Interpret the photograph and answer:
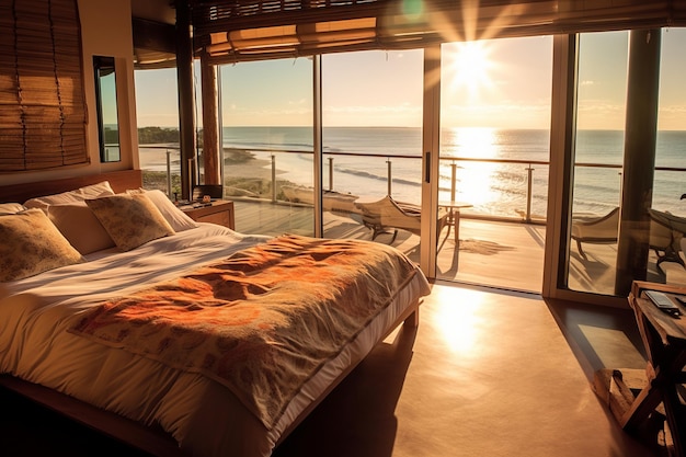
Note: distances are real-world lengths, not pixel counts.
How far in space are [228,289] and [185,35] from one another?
353 cm

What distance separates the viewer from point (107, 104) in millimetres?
4492

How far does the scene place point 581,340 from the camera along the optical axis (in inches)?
145

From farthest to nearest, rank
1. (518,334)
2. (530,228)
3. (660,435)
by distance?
(530,228) > (518,334) > (660,435)

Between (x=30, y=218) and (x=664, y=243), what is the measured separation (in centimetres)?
416

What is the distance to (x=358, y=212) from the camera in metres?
5.74

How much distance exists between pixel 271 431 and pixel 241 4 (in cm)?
437

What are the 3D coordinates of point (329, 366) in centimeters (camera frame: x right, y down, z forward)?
(-6, 59, 244)

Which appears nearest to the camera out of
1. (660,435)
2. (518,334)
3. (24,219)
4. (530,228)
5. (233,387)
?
(233,387)

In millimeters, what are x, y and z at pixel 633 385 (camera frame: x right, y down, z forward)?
(1457, 785, 2865)

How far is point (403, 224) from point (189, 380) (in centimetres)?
357

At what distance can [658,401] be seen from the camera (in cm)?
249

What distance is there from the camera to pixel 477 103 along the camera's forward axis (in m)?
5.05

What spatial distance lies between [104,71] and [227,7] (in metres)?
1.49

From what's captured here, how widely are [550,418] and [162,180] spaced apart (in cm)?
416

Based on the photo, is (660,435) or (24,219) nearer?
(660,435)

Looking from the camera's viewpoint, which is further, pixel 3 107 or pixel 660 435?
pixel 3 107

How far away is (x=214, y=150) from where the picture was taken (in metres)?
5.80

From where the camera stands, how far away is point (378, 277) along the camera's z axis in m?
3.16

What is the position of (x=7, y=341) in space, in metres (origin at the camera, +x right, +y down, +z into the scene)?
(-1.54, 0.52, 2.62)

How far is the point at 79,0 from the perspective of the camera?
13.7 ft

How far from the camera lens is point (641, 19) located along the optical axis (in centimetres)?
376

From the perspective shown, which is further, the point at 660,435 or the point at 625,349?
the point at 625,349
